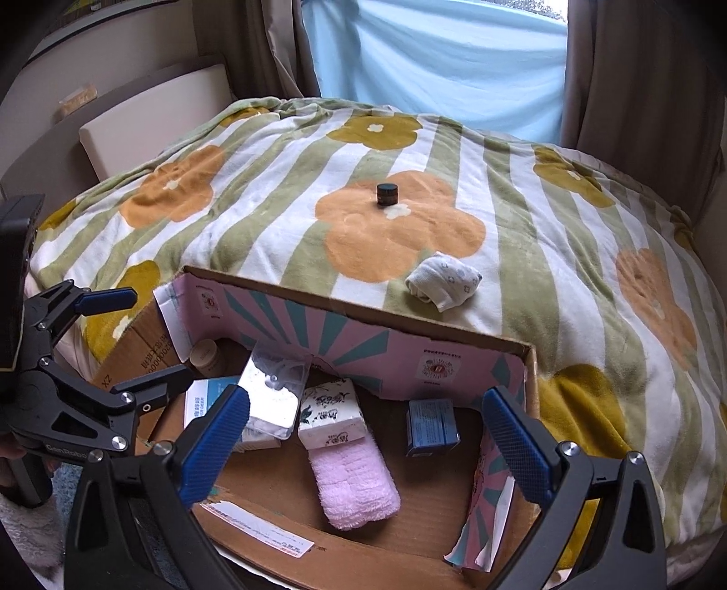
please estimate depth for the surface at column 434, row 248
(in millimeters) 364 mm
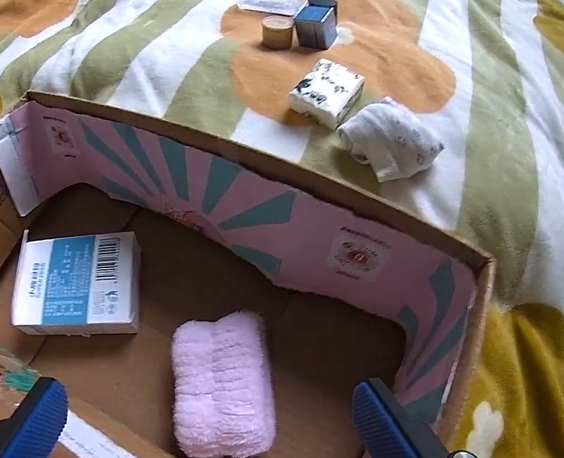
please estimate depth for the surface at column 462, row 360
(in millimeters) 129 mm
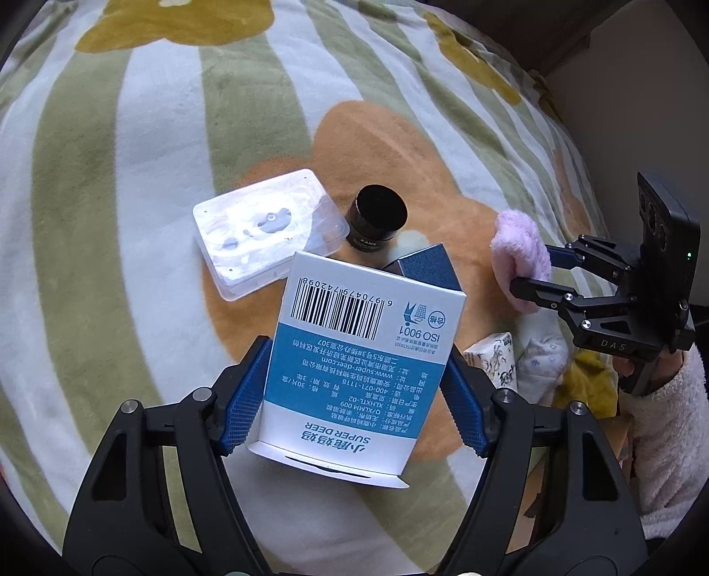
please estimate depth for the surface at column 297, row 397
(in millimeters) 94 mm
